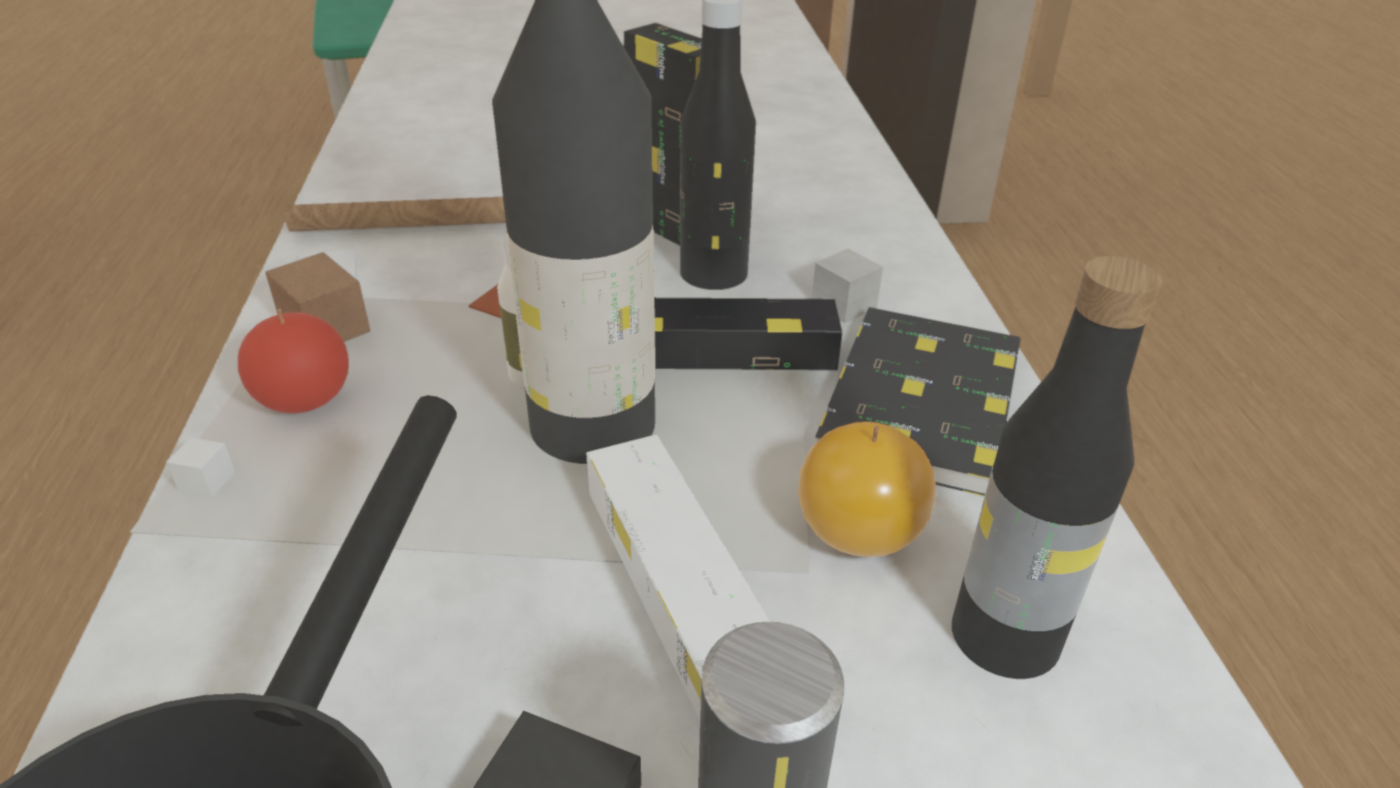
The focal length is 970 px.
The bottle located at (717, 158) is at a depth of 75.4 cm.
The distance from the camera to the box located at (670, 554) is 53.3 cm.
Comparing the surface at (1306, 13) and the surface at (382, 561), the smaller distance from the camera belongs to the surface at (382, 561).
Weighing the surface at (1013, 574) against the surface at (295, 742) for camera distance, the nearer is the surface at (295, 742).
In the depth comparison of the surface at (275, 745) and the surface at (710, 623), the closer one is the surface at (275, 745).
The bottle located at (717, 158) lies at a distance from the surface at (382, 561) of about 43.5 cm.
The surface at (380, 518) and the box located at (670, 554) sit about 15.9 cm from each other.
